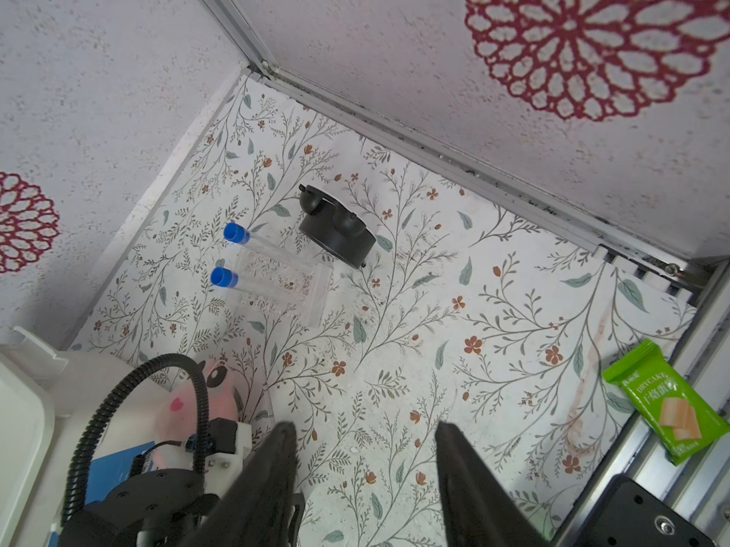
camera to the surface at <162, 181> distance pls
Around 22.7 in.
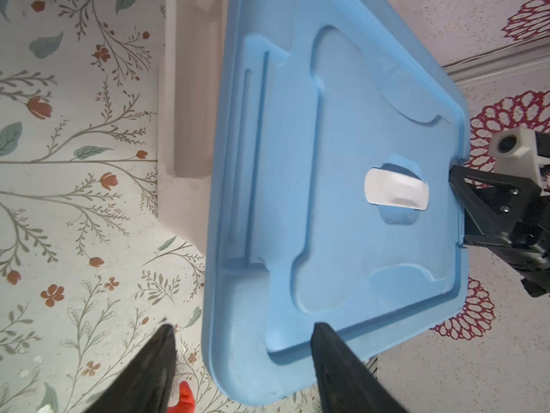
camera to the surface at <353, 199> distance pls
Around 6.3 in.
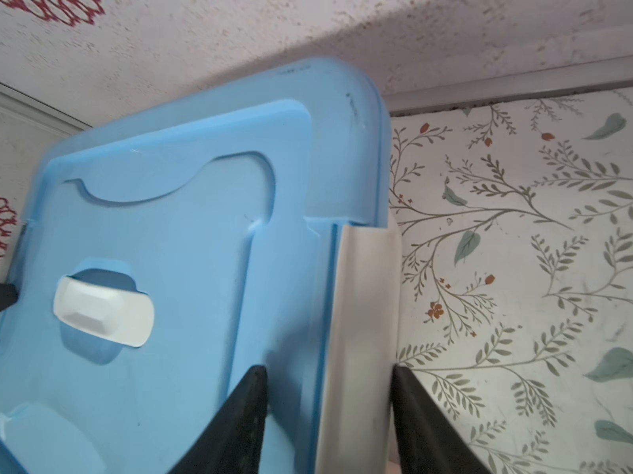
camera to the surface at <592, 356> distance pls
Around 7.0 in.
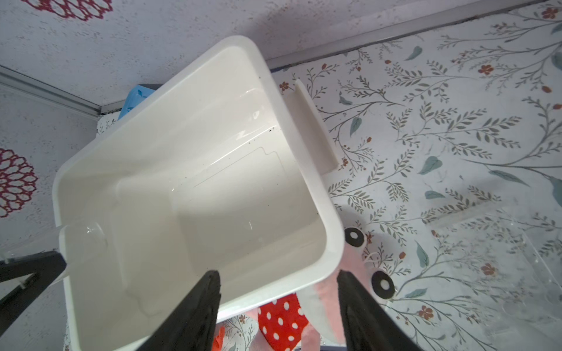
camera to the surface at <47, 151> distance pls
Around 21.7 in.
